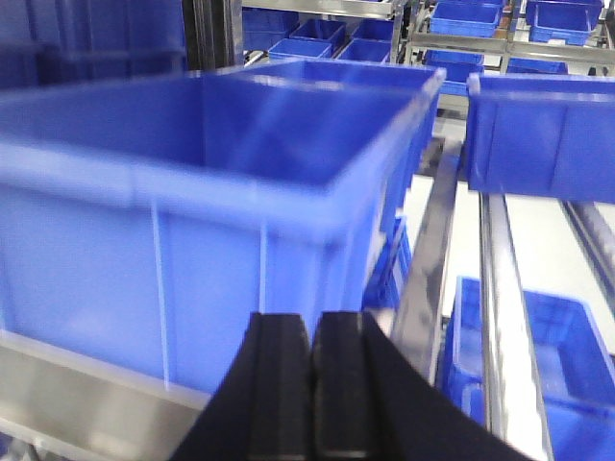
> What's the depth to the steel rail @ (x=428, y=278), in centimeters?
Approximately 47.5cm.
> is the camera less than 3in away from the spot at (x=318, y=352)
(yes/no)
No.
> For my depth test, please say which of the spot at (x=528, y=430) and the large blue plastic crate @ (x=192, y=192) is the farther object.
The spot at (x=528, y=430).
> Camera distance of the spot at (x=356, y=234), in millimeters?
Approximately 280mm.
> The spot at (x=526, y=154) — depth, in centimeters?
Approximately 75.9cm.
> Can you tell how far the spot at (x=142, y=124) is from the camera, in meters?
Approximately 0.573m.
